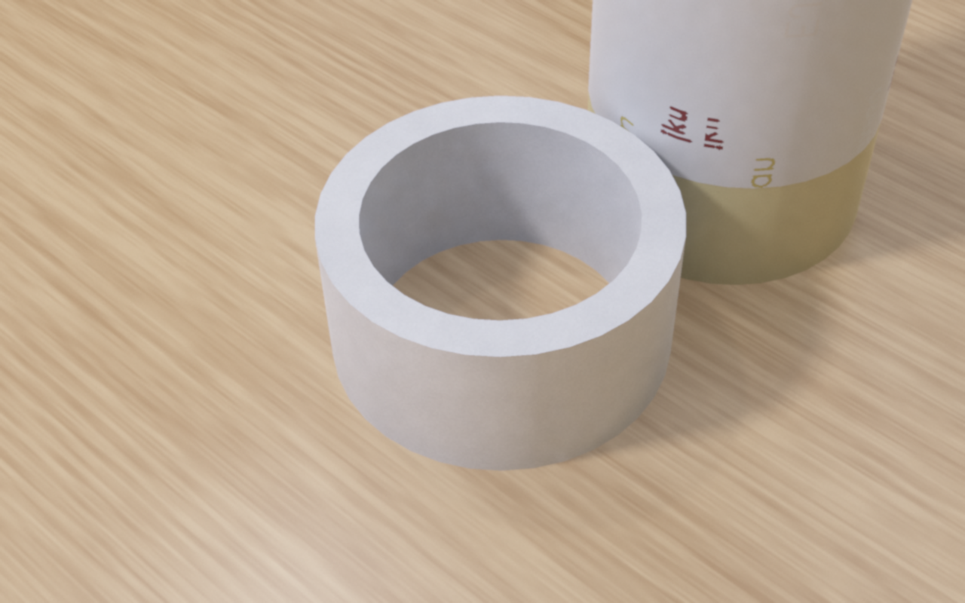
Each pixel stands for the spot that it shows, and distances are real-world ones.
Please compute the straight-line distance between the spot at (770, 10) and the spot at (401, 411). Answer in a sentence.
Going straight from the spot at (770, 10) to the spot at (401, 411) covers 14.0 cm.
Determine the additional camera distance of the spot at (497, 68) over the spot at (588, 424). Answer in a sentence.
Measured from the camera, the spot at (497, 68) sits behind the spot at (588, 424) by 12.2 cm.
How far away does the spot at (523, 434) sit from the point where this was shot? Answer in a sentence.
Along the camera's viewing axis, the spot at (523, 434) is 35.9 cm out.
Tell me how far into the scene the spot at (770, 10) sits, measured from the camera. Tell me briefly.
The depth of the spot at (770, 10) is 34.0 cm.
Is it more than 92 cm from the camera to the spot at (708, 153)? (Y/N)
N.
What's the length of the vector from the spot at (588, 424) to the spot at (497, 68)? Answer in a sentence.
Between the spot at (588, 424) and the spot at (497, 68), the distance is 17.0 cm.
